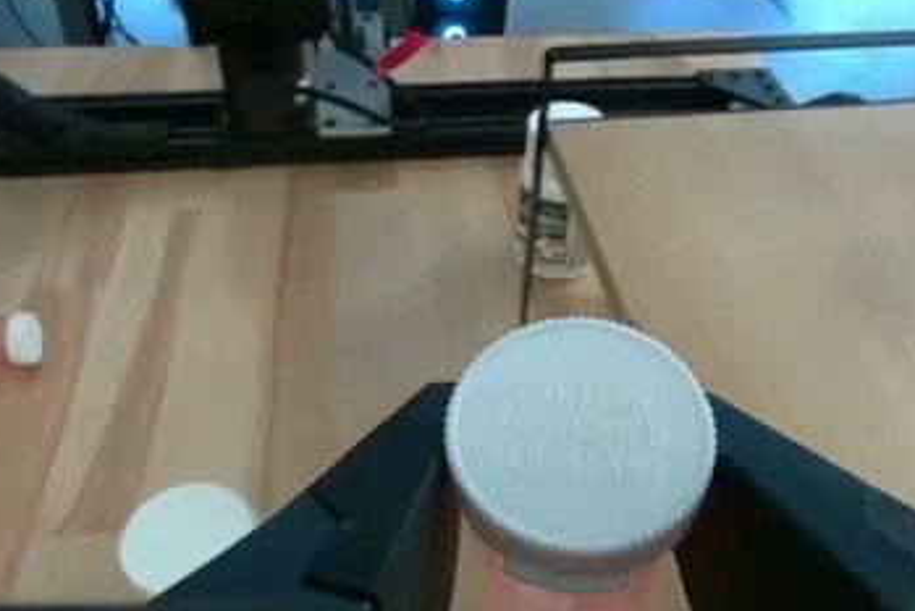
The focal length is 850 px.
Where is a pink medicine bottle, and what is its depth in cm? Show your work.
Location: (575, 415)
Opposite edges: (477, 531), (712, 468)
Apparent span = √((712 - 477)² + (531 - 468)²) = 243 px
Physical span ≈ 2.3 cm
Depth = focal length · physical span / apparent span = 850 · 2.3 / 243 = 8.0 cm
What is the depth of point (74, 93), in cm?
59.5
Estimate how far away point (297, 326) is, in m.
0.46
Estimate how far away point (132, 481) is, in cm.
38.1
